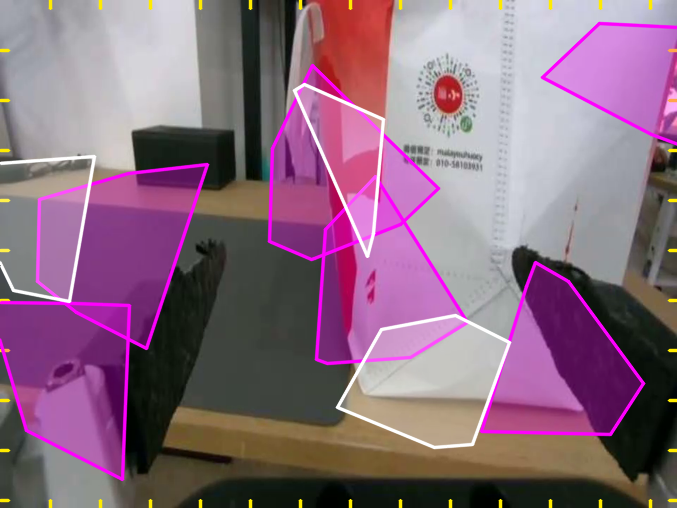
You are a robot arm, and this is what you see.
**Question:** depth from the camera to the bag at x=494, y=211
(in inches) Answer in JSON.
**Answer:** {"answer_in": 10.0}

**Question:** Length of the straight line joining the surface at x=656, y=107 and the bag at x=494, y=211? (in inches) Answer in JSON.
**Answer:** {"answer_in": 4.7}

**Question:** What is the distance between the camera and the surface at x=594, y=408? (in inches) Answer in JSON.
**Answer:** {"answer_in": 3.4}

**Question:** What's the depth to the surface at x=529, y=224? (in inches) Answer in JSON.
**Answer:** {"answer_in": 10.0}

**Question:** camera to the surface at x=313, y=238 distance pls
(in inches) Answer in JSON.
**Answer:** {"answer_in": 24.1}

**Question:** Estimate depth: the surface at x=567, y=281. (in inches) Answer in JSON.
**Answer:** {"answer_in": 3.7}

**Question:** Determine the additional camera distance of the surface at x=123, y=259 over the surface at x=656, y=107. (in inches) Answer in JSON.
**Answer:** {"answer_in": 10.6}

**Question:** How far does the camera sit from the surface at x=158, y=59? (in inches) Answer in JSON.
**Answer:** {"answer_in": 33.6}

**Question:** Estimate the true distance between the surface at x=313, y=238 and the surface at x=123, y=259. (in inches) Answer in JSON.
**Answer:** {"answer_in": 11.6}

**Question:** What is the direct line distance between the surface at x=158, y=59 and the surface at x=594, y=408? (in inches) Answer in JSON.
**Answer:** {"answer_in": 39.7}

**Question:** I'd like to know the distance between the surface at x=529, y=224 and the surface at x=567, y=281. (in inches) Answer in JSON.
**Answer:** {"answer_in": 7.1}

